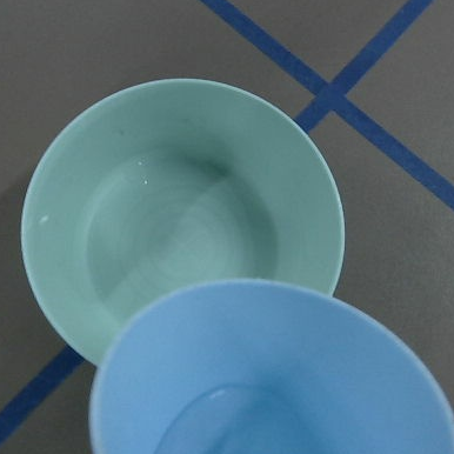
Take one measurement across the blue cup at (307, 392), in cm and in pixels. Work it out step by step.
Actual size ≈ 8.2 cm
Edge pixels: (93, 392), (441, 392)
Apparent size = 441 − 93 = 348 px
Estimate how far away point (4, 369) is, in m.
0.227
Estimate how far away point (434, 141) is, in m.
0.265
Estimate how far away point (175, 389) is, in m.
0.147
